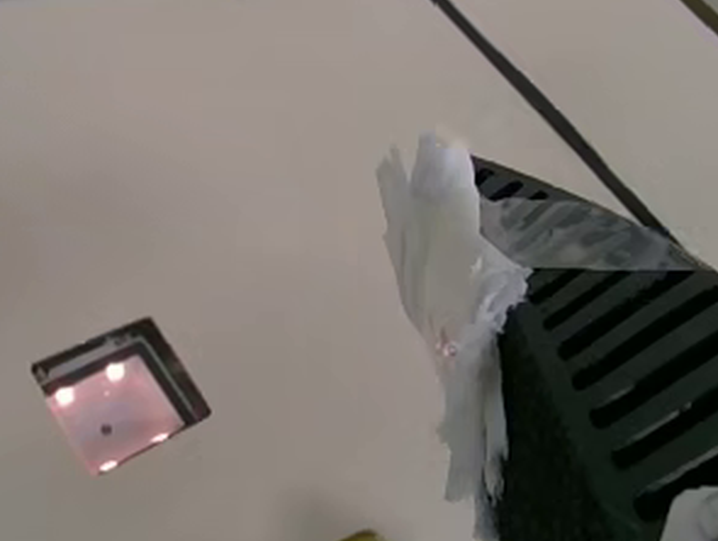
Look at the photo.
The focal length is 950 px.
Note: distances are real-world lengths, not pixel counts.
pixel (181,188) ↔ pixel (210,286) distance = 5.4 centimeters
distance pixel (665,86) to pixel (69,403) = 50.5 centimeters
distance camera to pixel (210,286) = 42.6 centimeters
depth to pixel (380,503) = 40.7 centimeters
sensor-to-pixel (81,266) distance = 39.7 centimeters
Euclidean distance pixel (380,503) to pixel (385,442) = 2.8 centimeters
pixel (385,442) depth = 42.6 centimeters
